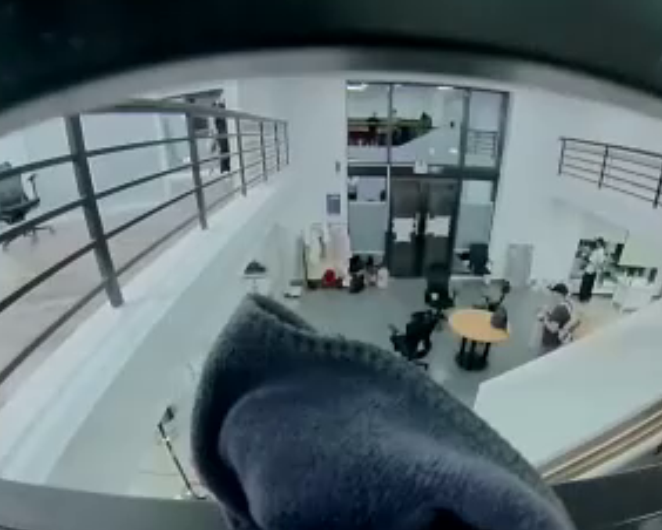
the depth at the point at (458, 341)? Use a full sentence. From the viewpoint of this photo, the point at (458, 341) is 624.2 centimeters away.
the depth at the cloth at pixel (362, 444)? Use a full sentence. From the viewpoint of this photo, the cloth at pixel (362, 444) is 8.4 centimeters away.
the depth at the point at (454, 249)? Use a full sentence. From the viewpoint of this photo, the point at (454, 249) is 857.8 centimeters away.
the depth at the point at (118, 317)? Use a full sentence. From the viewpoint of this photo, the point at (118, 317) is 147.1 centimeters away.
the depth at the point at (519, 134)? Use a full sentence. From the viewpoint of this photo, the point at (519, 134) is 715.3 centimeters away.
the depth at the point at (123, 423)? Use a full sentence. From the viewpoint of this photo, the point at (123, 423) is 108.0 centimeters away.
